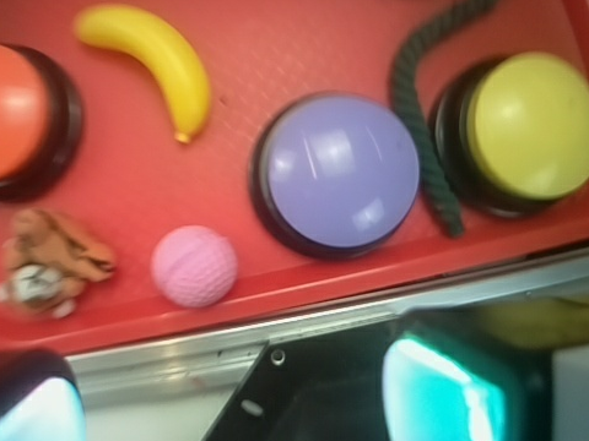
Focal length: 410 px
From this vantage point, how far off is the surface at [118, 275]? 20.6 cm
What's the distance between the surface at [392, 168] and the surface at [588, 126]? 10.2 cm
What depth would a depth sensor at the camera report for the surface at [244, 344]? 20.4 cm
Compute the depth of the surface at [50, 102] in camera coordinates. 18.3 cm
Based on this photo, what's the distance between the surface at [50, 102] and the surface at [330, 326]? 17.9 cm
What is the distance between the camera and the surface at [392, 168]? 19.2 cm
